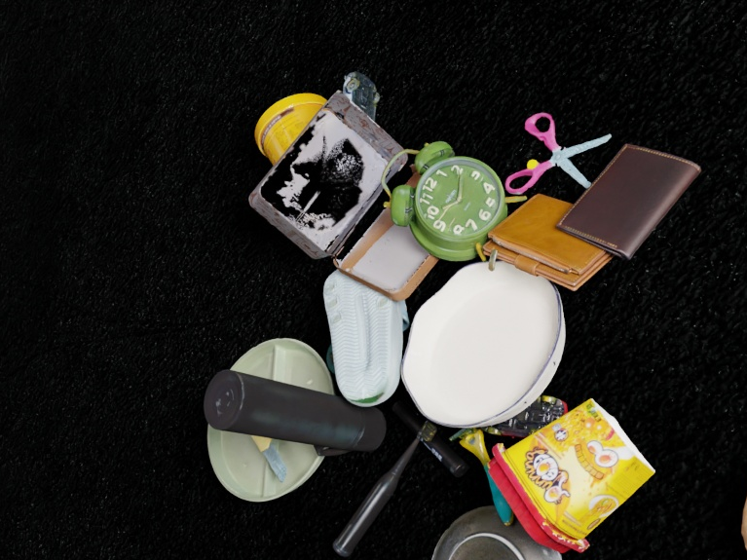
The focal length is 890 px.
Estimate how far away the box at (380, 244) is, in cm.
113.2
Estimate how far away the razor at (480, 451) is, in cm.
99.1
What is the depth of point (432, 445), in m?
1.055
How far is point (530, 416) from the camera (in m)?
0.959
